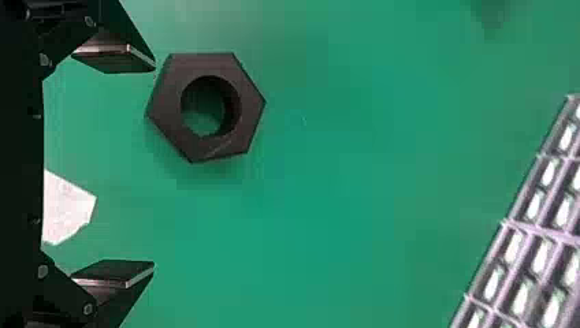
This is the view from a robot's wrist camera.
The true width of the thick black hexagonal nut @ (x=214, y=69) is 9.1 centimetres.
